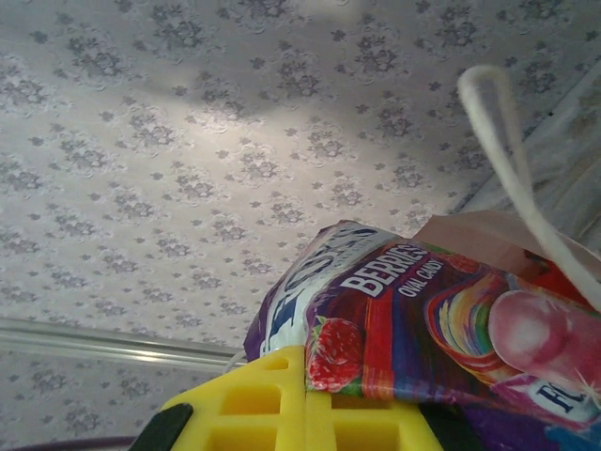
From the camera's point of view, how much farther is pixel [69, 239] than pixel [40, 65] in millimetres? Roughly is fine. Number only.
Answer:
144
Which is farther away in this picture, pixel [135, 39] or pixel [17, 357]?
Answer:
pixel [17, 357]
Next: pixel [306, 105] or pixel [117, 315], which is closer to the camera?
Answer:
pixel [306, 105]
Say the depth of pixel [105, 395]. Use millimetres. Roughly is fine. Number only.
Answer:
603
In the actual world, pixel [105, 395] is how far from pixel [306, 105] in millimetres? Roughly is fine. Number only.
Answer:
565
